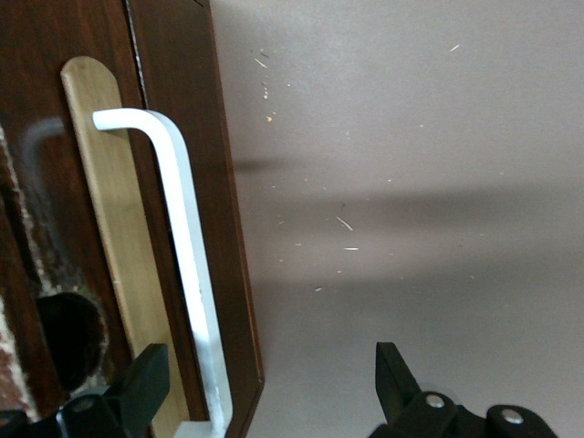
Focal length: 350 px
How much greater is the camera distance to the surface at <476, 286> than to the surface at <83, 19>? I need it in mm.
roughly 141 millimeters

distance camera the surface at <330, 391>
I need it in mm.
roughly 334 millimeters

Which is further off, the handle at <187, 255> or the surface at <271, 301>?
the surface at <271, 301>

